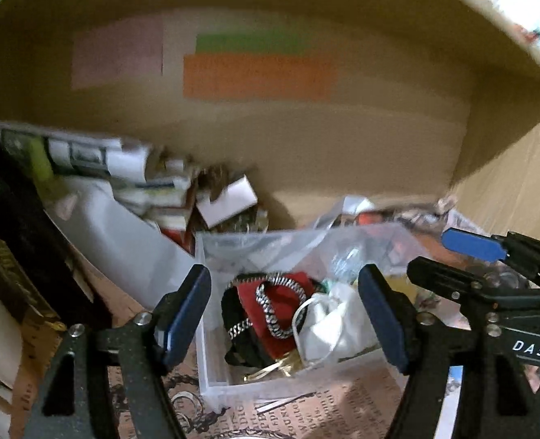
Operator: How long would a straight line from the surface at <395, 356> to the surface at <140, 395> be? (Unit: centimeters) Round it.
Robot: 8cm
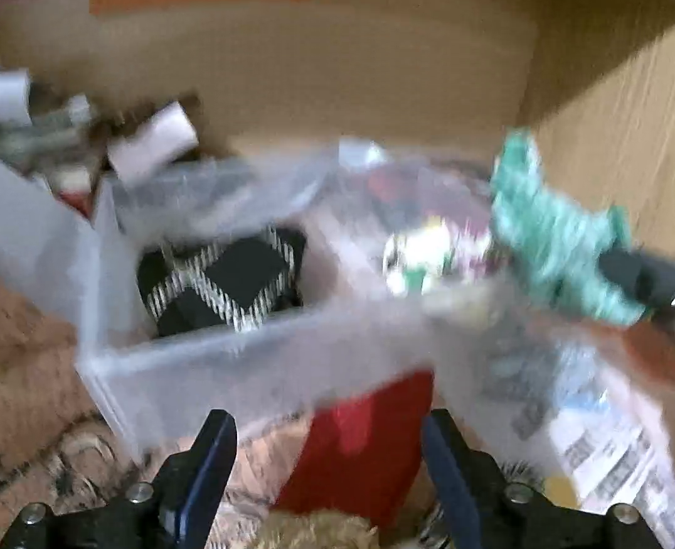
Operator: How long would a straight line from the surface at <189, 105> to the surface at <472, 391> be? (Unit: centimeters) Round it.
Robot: 34cm
